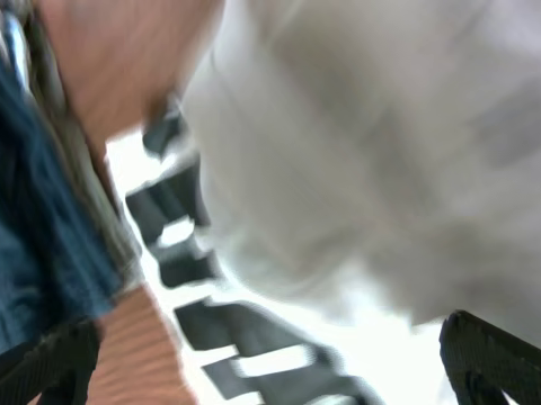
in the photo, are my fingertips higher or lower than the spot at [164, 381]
higher
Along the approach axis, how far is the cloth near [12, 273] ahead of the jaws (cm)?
10.3 cm
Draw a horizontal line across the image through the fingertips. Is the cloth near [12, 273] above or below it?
above
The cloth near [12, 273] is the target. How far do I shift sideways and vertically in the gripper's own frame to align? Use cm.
15.1 cm to the left, then 6.0 cm down
